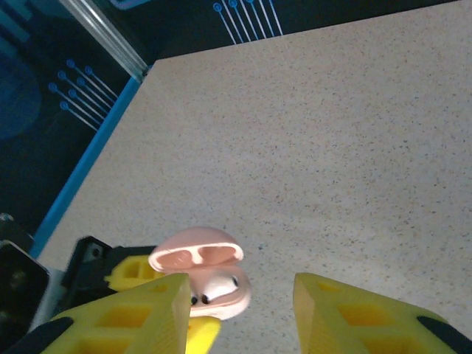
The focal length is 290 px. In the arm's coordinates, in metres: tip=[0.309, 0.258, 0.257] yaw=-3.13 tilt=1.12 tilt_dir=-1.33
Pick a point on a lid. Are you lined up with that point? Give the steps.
Lid: at (197, 247)
Going straight down, the gripper lands at: (351, 348)
Offset right in the picture ~ -0.036 m
Offset up in the picture ~ 0.028 m
Picture right, in the arm's axes = (cos(yaw), sin(yaw)) = (cos(-3.13), sin(-3.13)) = (-1.000, -0.012)
Picture up, in the arm's axes = (-sin(yaw), cos(yaw)) = (0.012, -1.000)
Move = offset right * picture right + offset up * picture up = -0.036 * (-1.000, -0.012) + 0.028 * (0.012, -1.000) = (0.036, -0.028) m
Goal = tip + move = (0.309, 0.258) + (0.036, -0.028) = (0.345, 0.230) m
Distance to move = sqrt(0.036**2 + (-0.028)**2) = 0.046 m
Lined up (within 0.02 m)? 0.046 >= 0.02, so no
